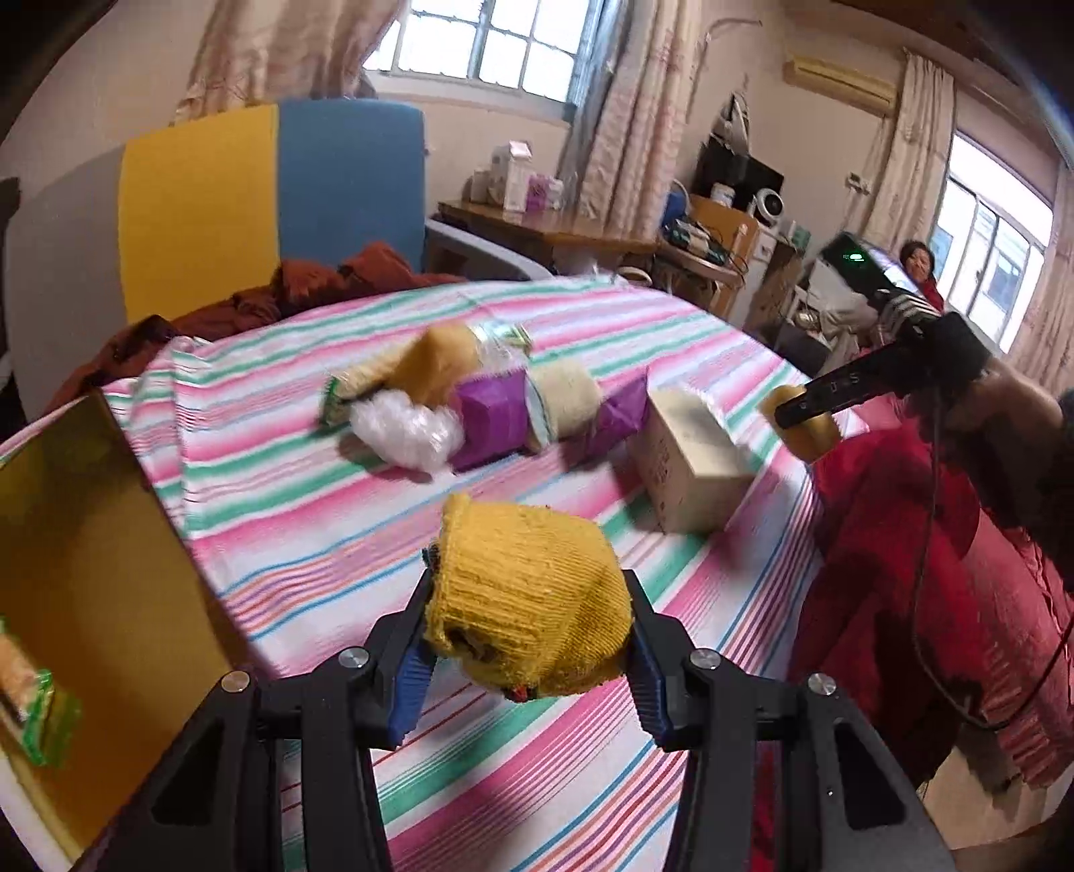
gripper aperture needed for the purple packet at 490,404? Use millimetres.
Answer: Approx. 43 millimetres.
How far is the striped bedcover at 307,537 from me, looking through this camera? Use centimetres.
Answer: Approx. 20.3 centimetres.
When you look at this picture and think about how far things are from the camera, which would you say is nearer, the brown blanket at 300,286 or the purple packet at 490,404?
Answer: The purple packet.
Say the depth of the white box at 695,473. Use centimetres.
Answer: Approx. 22.5 centimetres.
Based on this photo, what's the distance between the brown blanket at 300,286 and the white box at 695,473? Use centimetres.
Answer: Approx. 65.8 centimetres.
